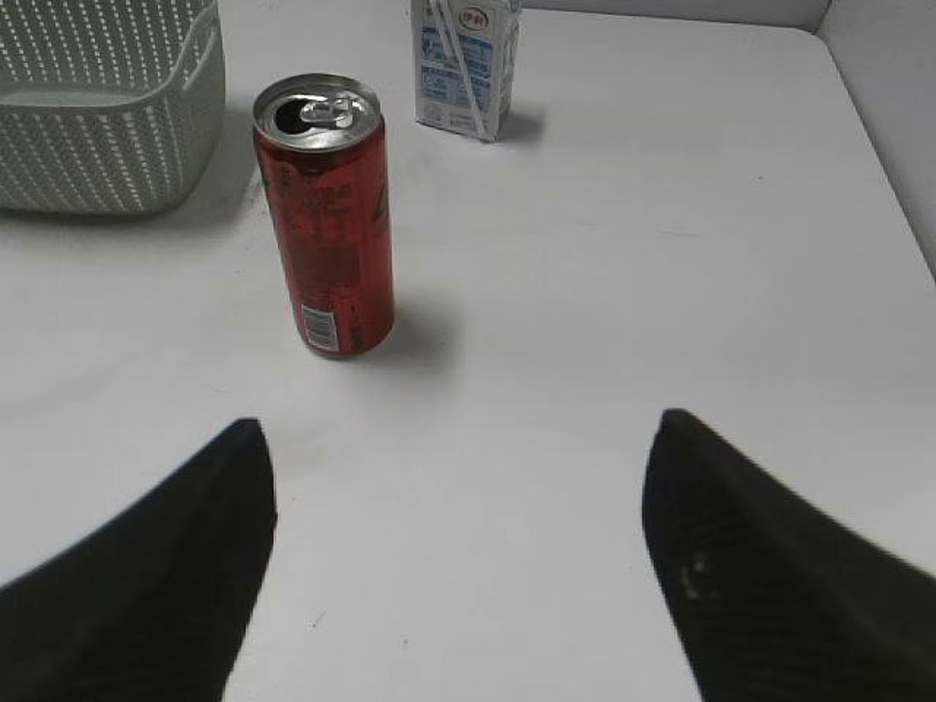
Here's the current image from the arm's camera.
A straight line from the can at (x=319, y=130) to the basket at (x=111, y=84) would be 322 millimetres long.
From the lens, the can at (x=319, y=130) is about 288 millimetres away.
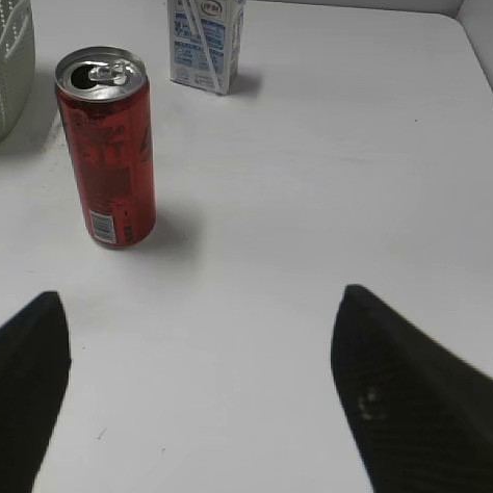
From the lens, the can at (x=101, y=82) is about 291 millimetres away.
